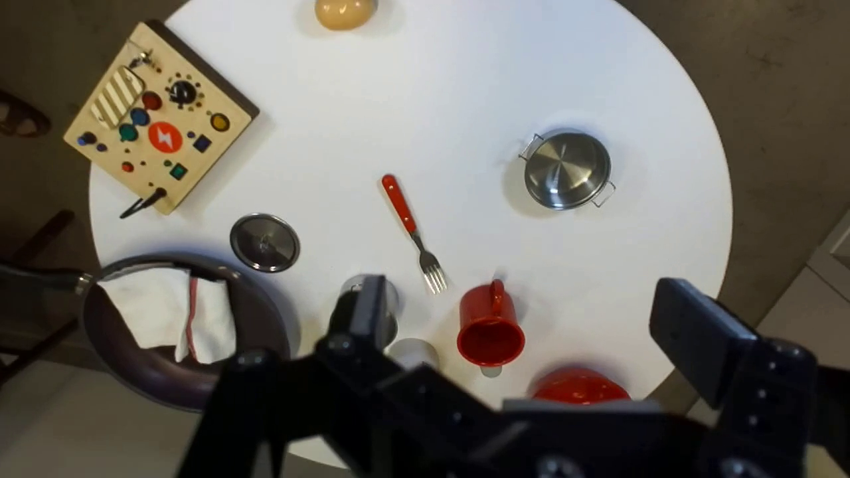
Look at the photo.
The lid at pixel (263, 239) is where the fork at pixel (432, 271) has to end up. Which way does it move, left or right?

left

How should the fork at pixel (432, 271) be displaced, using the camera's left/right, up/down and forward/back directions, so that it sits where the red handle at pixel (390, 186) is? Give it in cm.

left 5.5, up 11.3, back 6.8

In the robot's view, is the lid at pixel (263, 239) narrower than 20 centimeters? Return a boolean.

true

